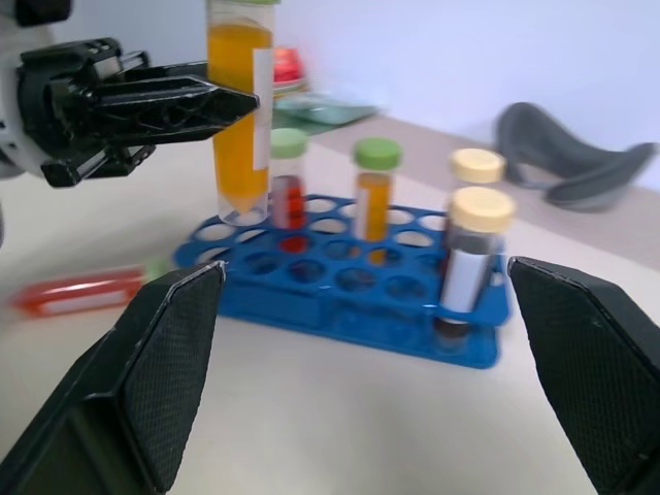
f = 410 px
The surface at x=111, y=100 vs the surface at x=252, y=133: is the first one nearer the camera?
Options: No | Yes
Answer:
Yes
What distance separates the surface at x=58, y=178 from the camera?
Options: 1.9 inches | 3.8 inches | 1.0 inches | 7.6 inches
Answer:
7.6 inches
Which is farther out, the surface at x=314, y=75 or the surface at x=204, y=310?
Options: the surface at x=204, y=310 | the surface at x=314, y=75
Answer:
the surface at x=314, y=75
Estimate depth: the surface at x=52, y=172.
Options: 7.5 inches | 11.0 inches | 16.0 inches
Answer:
7.5 inches
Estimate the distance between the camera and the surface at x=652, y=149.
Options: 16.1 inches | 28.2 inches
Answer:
16.1 inches
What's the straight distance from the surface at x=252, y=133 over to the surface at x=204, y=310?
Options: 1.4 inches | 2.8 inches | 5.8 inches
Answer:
5.8 inches
